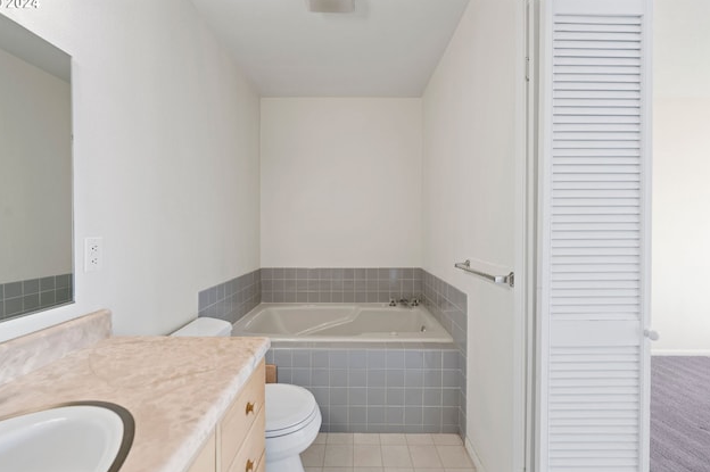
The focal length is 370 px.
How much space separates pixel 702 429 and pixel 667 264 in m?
1.70

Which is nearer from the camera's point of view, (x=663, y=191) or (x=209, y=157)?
(x=209, y=157)

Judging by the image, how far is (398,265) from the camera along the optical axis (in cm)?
343

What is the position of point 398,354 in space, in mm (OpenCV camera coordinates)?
(268, 725, 2245)

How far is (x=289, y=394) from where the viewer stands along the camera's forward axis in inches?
70.3

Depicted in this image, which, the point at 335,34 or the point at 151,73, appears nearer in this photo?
the point at 151,73

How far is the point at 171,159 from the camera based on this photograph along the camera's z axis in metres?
1.76

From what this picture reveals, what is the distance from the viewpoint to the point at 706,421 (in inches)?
86.4

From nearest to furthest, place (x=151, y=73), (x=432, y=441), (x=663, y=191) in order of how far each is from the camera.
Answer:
(x=151, y=73)
(x=432, y=441)
(x=663, y=191)

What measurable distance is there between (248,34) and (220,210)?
1.14 meters

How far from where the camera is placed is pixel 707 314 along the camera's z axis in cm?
327

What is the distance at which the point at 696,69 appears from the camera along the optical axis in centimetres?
277

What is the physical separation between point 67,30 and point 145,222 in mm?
716

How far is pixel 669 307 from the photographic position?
3.33 m

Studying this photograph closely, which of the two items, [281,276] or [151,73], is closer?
[151,73]

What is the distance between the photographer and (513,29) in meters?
1.44

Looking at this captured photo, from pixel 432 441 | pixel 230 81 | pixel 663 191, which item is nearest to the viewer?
pixel 432 441

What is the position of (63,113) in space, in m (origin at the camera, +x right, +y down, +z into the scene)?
(-0.87, -0.37, 1.09)

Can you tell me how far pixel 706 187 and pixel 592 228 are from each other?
302 centimetres

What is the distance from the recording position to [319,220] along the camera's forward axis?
11.3 ft

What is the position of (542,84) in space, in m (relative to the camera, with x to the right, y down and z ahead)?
(0.63, -0.51, 1.23)

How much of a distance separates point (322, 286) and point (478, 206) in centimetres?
190

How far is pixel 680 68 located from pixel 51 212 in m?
3.89
